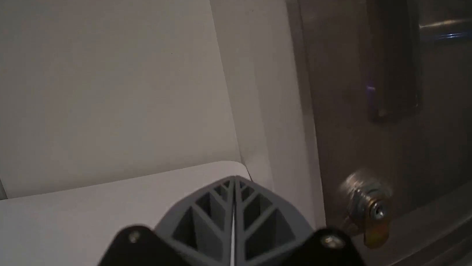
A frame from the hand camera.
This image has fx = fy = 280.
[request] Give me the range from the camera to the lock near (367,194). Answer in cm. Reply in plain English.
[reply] The lock near (367,194) lies at roughly 14.5 cm from the camera.
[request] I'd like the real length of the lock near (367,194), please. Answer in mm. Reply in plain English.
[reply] The object referred to as the lock near (367,194) is roughly 36 mm long.
